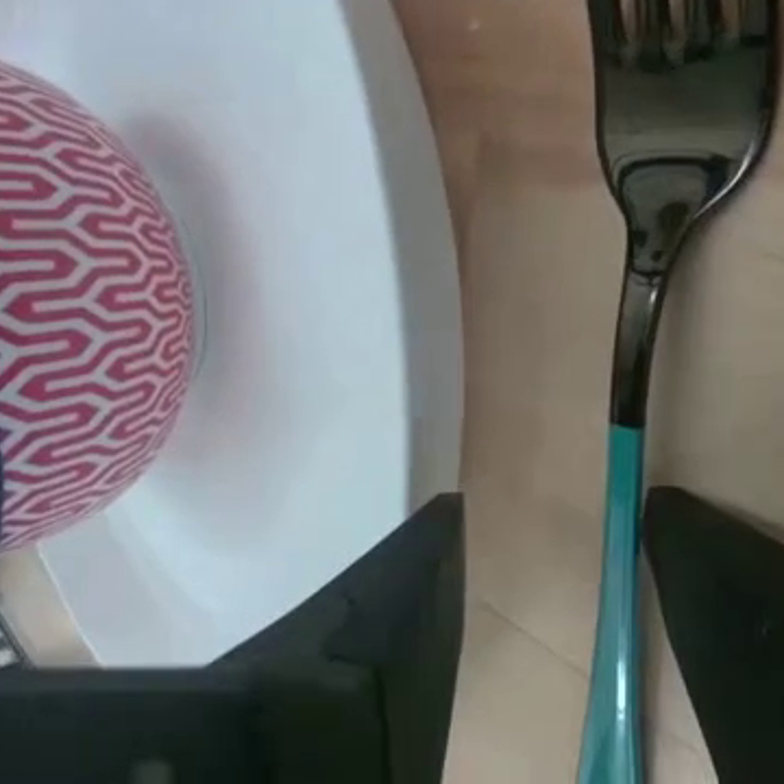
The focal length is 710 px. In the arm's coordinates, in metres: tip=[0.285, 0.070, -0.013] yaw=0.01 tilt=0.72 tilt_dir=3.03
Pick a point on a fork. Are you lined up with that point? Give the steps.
Fork: pixel (689, 51)
Where the gripper would land, going straight down: (565, 514)
Offset right in the image: about 0.017 m
Offset up in the image: about 0.063 m
Image right, in the arm's axes = (cos(yaw), sin(yaw)) = (cos(0.01), sin(0.01)) = (1.000, 0.010)
Image up, in the arm's axes = (-sin(yaw), cos(yaw)) = (-0.010, 1.000)
Move = offset right * image right + offset up * image up = 0.017 * (1.000, 0.010) + 0.063 * (-0.010, 1.000) = (0.016, 0.063) m
Target = tip + move = (0.285, 0.070) + (0.016, 0.063) = (0.301, 0.133) m
Distance to move = sqrt(0.016^2 + 0.063^2) = 0.065 m
Lined up (within 0.02 m)? 0.065 >= 0.02, so no
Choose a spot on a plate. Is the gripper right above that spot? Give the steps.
Plate: pixel (258, 94)
Where the gripper would land, going straight down: (565, 514)
Offset right in the image: about -0.071 m
Offset up in the image: about 0.066 m
Image right, in the arm's axes = (cos(yaw), sin(yaw)) = (cos(0.01), sin(0.01)) = (1.000, 0.010)
Image up, in the arm's axes = (-sin(yaw), cos(yaw)) = (-0.010, 1.000)
Move = offset right * image right + offset up * image up = -0.071 * (1.000, 0.010) + 0.066 * (-0.010, 1.000) = (-0.072, 0.065) m
Target = tip + move = (0.285, 0.070) + (-0.072, 0.065) = (0.213, 0.135) m
Distance to move = sqrt((-0.072)^2 + 0.065^2) = 0.097 m
Lined up (within 0.02 m)? 0.097 >= 0.02, so no
